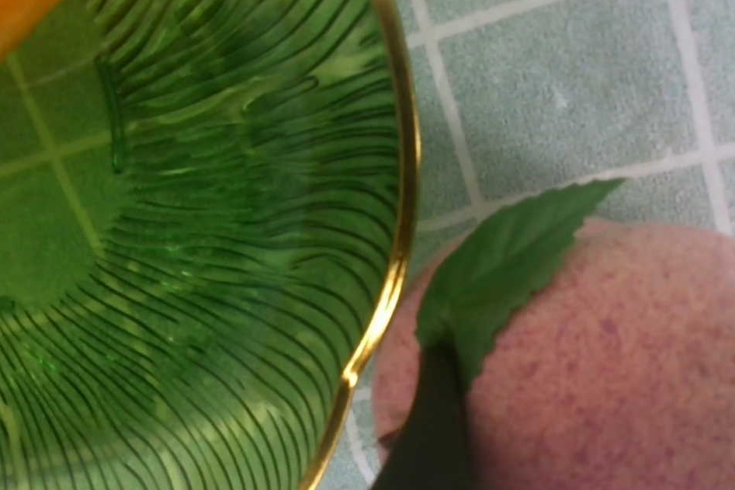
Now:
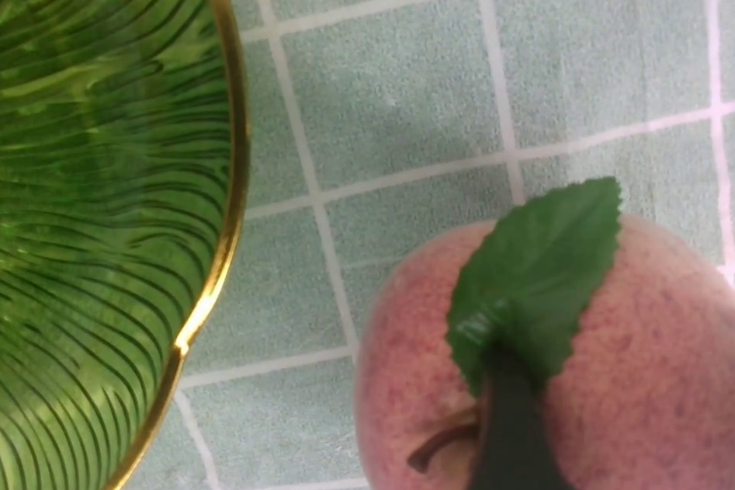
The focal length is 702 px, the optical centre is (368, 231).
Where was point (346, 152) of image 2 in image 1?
[512, 160]
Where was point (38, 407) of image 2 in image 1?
[205, 428]
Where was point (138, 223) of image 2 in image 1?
[299, 243]
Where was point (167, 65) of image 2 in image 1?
[323, 80]
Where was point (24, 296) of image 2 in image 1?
[189, 318]
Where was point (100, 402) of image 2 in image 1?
[266, 425]
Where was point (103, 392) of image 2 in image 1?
[269, 415]
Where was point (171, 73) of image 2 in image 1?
[329, 88]
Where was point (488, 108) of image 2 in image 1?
[678, 101]
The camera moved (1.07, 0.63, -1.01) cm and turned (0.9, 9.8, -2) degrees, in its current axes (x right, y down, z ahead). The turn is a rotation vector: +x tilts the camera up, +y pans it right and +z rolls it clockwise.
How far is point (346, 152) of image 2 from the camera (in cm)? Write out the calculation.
Same point in image 1: (512, 160)
Lens distortion: small
Corrected for the turn = (512, 160) rotated by (-0.9, -9.8, 2) degrees = (392, 175)
Shift in x = 392 - 346 = 46 px
Pixels from centre = 392 - 368 = 24 px
Depth = (focal length × move right - pixels from centre × move ahead) / shift = (702 × 1.07 - 24 × (-1.01)) / 46 = (751.14 - (-24.24)) / 46 = 775.38 / 46 = 16.9 cm
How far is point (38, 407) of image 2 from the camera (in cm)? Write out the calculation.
Same point in image 1: (205, 428)
Lens distortion: small
Corrected for the turn = (205, 428) rotated by (-0.9, -9.8, 2) degrees = (63, 443)
Shift in y = 443 - 407 = 36 px
Pixels from centre = 443 - 231 = 212 px
Depth = (focal length × move down - pixels from centre × move ahead) / shift = (702 × 0.63 - 212 × (-1.01)) / 36 = (442.26 - (-214.12)) / 36 = 656.38 / 36 = 18.2 cm
